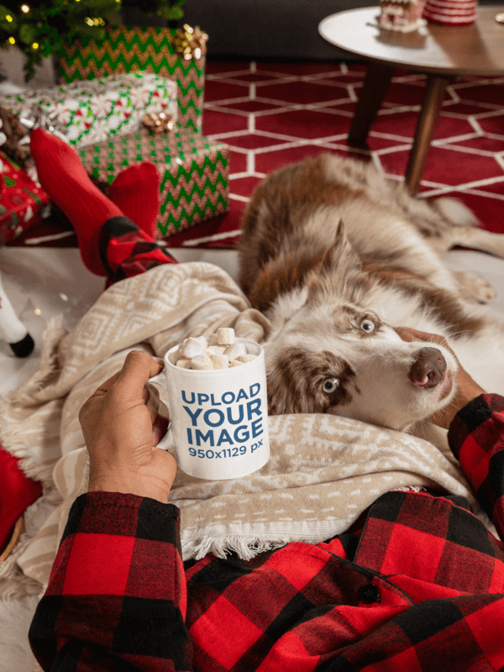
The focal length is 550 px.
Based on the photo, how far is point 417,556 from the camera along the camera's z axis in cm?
75

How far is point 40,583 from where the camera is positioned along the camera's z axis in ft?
3.26

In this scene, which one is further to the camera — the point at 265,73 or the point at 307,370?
the point at 265,73

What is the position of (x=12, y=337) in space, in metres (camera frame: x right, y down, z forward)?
(-0.69, 0.00, 1.57)

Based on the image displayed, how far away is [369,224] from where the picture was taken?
5.33 feet

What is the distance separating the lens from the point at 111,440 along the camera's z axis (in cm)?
68

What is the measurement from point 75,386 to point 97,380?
9 cm

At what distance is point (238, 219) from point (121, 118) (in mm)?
665

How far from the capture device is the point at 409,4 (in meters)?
2.44

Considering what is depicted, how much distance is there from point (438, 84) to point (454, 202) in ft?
1.83

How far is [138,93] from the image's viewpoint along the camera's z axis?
2.38 metres

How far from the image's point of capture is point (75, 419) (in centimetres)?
111

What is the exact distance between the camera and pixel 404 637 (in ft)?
1.97

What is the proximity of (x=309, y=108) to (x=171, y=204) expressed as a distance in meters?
1.99

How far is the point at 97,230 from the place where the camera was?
1602mm

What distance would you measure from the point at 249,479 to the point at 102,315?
0.62 meters

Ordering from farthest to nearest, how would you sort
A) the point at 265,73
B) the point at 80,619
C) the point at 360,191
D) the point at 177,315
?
1. the point at 265,73
2. the point at 360,191
3. the point at 177,315
4. the point at 80,619

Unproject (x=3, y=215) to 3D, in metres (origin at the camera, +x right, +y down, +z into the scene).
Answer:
(-0.91, -0.44, 2.02)

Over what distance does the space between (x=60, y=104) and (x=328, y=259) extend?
151 centimetres

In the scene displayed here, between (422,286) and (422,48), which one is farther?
(422,48)

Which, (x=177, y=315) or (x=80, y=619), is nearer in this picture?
(x=80, y=619)

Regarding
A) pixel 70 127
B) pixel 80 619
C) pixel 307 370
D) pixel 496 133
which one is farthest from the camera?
pixel 496 133

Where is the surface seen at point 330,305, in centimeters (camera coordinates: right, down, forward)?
(17, -7, 117)
